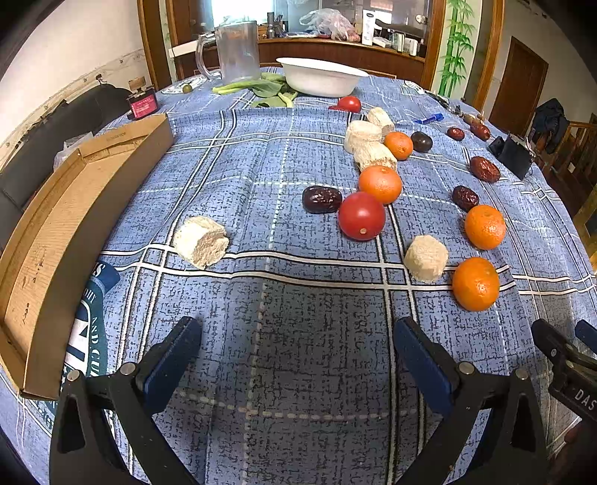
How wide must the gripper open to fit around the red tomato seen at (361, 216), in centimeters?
2.9 cm.
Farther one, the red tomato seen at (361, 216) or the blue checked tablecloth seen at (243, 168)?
The blue checked tablecloth.
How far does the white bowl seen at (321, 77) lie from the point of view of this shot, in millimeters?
260 mm.
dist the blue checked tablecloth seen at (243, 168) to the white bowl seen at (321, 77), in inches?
8.3 in.
